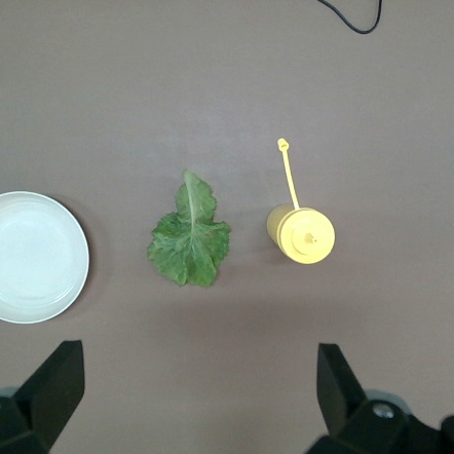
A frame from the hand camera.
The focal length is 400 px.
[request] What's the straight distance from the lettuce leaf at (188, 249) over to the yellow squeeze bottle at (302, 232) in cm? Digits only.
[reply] 21.3
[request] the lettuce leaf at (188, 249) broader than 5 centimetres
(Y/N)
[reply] Y
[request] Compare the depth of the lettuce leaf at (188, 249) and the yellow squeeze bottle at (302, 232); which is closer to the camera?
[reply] yellow squeeze bottle
